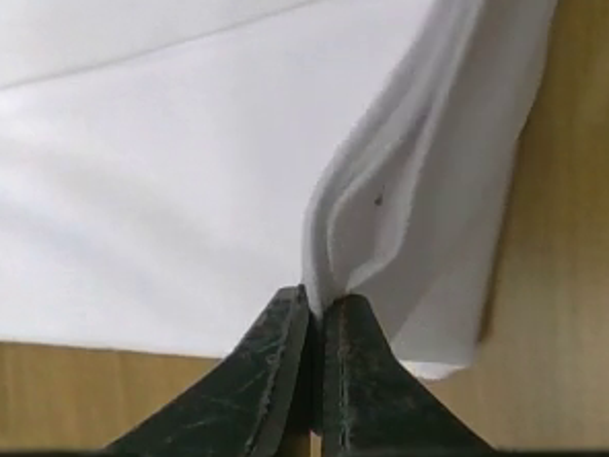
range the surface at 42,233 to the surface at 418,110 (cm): 19
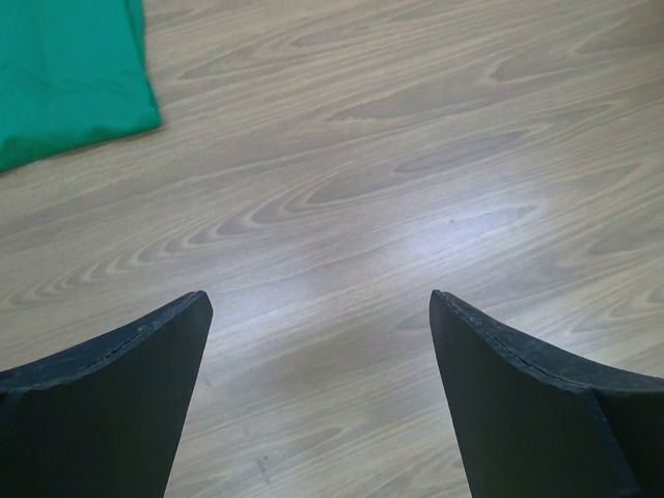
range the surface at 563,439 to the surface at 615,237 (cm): 44
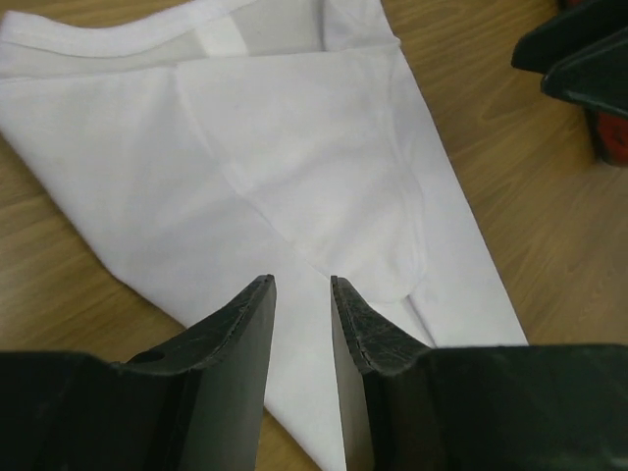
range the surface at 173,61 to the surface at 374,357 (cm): 19
